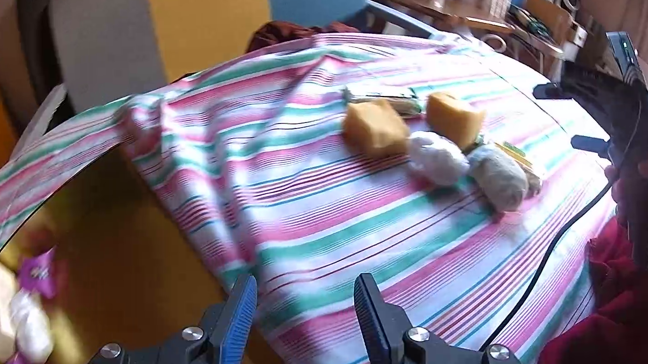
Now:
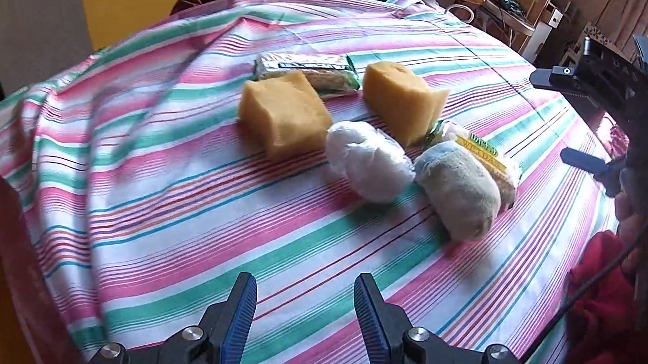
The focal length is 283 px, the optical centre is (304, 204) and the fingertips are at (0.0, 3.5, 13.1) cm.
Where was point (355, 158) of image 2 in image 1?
[429, 155]
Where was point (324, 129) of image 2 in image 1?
[406, 137]
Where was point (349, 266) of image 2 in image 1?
[429, 225]
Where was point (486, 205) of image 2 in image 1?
[516, 183]
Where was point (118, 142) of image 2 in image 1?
[246, 141]
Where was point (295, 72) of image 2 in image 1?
[379, 99]
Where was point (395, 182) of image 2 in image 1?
[455, 172]
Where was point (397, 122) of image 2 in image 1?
[452, 135]
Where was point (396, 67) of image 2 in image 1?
[448, 95]
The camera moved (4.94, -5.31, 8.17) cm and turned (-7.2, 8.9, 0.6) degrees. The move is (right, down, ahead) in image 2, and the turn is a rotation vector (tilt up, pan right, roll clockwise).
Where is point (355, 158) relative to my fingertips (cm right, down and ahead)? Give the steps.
Same point in image 1: (429, 155)
Lens distortion: too large to triangulate
Depth by eye ≈ 18.7 cm
Right of the camera = (x − centre x) × depth ÷ focal length = (355 − 304) × 18.7 ÷ 283 = 3.4 cm
Down from the camera = (y − centre y) × depth ÷ focal length = (158 − 204) × 18.7 ÷ 283 = -3.0 cm
From the fingertips = (right, down, depth) − fingertips = (3.4, -3.0, 18.7) − (0.0, 3.5, 13.1) = (3.4, -6.5, 5.6) cm
If I closed now, would that point be between the fingertips? no
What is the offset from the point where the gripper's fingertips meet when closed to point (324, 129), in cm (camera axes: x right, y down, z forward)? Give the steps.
Same point in image 1: (406, 137)
Lens distortion: too large to triangulate
Depth by eye ≈ 21.0 cm
Right of the camera ≈ 1.6 cm
Down from the camera ≈ -5.7 cm
From the fingertips = (right, down, depth) − fingertips = (1.6, -5.7, 21.0) − (0.0, 3.5, 13.1) = (1.6, -9.2, 7.9) cm
If I closed now, would that point be between the fingertips? no
